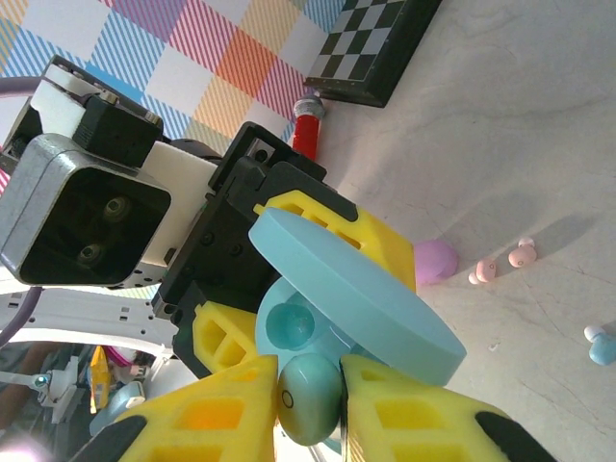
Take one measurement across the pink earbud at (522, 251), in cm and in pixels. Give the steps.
Real size ≈ 2.3 cm
Edges: (508, 259), (534, 246)
Apparent size = √((534 - 508)² + (259 - 246)²) = 29 px
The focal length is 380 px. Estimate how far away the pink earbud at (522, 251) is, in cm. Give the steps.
Distance = focal length · real size / apparent size = 380 · 2.3 / 29 = 30.1 cm
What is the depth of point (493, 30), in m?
0.433
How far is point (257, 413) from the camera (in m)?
0.064
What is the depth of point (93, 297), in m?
0.424
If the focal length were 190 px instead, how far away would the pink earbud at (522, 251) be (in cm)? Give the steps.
Distance = focal length · real size / apparent size = 190 · 2.3 / 29 = 15.1 cm
